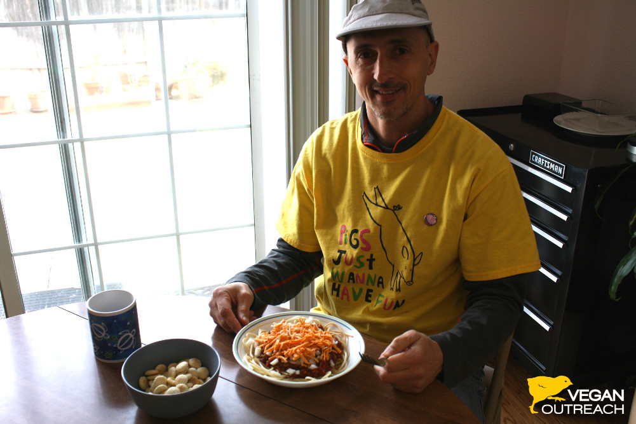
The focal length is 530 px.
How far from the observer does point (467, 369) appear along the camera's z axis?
1.07 m

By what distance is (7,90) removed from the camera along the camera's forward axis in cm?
198

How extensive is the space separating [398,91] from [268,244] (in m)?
1.34

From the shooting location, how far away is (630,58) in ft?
7.20

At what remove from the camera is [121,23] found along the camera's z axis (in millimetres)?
1992

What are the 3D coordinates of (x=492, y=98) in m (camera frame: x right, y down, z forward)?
(0.81, -0.53, 2.47)

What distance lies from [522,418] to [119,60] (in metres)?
2.06

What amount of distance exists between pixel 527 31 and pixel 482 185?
1.53 meters

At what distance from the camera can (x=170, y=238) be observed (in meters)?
2.35

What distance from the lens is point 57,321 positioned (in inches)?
47.5

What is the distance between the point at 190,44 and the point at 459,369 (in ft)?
5.39

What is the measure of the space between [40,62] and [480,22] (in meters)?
1.78

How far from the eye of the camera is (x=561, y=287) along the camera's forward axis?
73.5 inches

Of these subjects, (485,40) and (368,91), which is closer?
(368,91)

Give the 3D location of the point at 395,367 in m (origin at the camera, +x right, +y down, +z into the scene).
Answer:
(0.14, 0.28, 0.95)

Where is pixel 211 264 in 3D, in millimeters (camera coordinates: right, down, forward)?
(-497, 246, 2473)

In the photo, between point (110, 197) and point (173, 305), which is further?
point (110, 197)

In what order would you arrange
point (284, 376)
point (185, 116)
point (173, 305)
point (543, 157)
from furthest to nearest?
point (185, 116), point (543, 157), point (173, 305), point (284, 376)

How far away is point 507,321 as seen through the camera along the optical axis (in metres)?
1.15

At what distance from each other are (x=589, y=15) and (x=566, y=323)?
54.1 inches

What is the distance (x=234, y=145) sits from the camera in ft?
7.62

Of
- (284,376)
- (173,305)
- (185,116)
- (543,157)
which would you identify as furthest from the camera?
(185,116)

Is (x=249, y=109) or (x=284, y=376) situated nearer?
(x=284, y=376)
